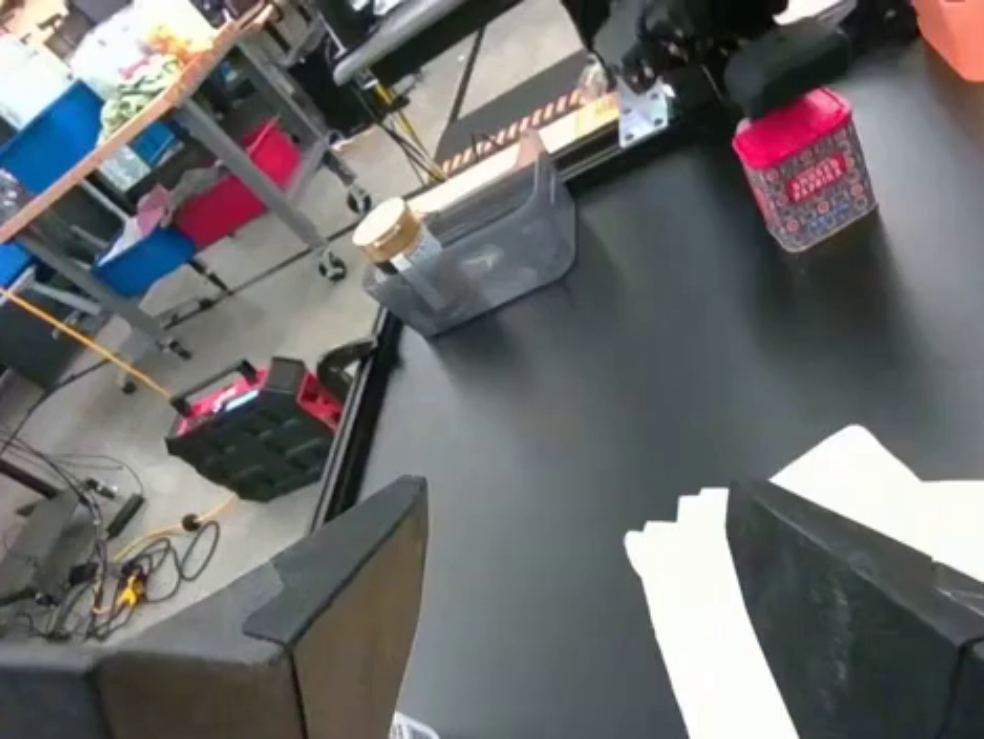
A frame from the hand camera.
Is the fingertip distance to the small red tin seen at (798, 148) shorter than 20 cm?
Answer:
Nope.
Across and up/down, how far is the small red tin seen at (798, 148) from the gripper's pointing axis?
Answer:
15.9 cm to the right, 5.0 cm up.
